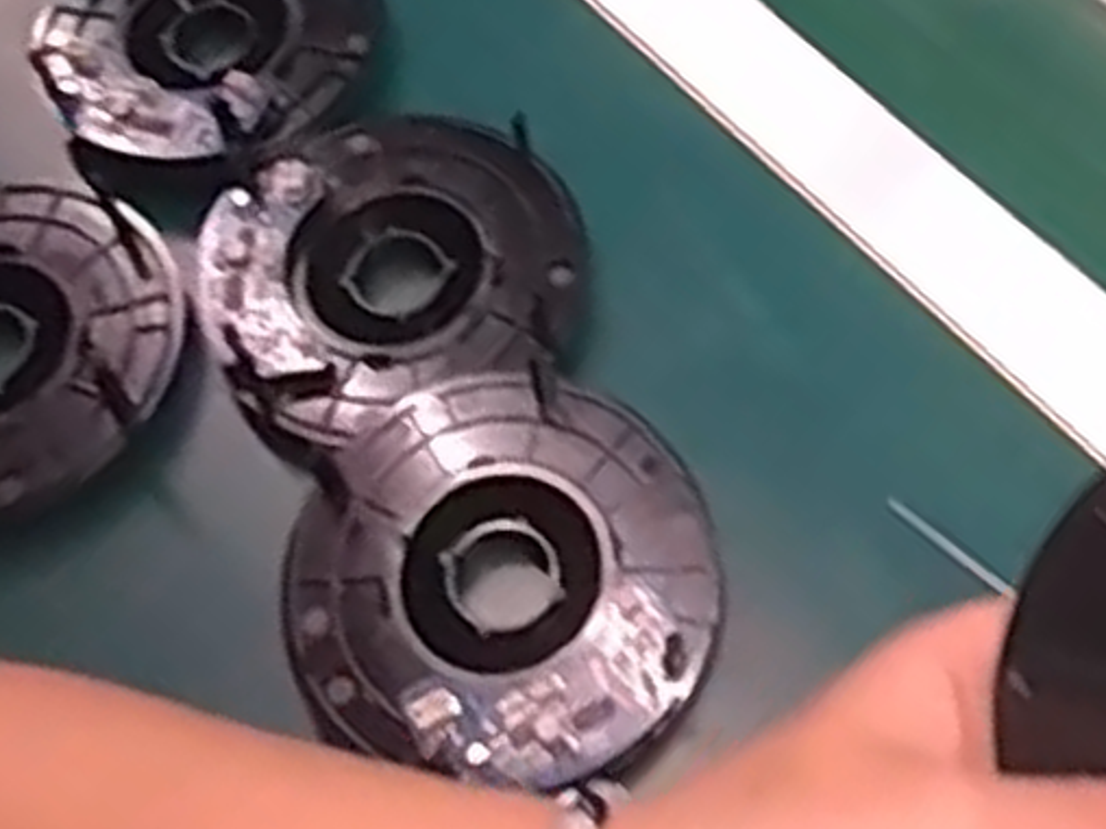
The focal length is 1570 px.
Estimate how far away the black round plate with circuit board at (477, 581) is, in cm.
38.2
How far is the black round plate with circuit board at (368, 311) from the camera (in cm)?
42.8
